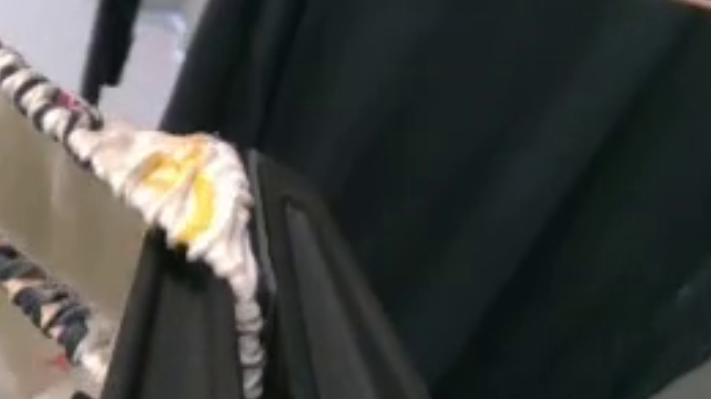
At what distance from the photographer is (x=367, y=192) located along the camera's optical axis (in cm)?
63.1

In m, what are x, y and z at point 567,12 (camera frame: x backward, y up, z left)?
(-0.555, 0.110, -0.119)

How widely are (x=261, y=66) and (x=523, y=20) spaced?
6.29 inches

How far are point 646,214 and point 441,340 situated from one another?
6.54 inches

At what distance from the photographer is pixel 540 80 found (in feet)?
1.913

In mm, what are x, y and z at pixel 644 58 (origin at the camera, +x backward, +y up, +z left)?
(-573, 84, -165)

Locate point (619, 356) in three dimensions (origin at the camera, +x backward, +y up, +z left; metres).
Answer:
(-0.745, -0.123, -0.198)

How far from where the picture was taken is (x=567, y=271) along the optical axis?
27.03 inches

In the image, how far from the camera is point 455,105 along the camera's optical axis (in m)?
0.595

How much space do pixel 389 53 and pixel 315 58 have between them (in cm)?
4.6

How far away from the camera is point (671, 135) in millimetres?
611

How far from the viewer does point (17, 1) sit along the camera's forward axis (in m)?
1.692

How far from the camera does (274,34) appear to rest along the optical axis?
1.826 feet

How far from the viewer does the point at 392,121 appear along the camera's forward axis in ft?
1.984

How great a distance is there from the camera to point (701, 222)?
65.8cm
